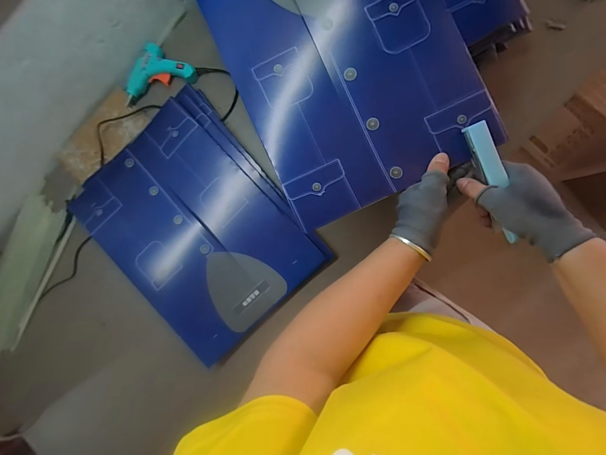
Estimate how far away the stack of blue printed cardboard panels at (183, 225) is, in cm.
51.0
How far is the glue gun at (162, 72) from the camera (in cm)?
52.0
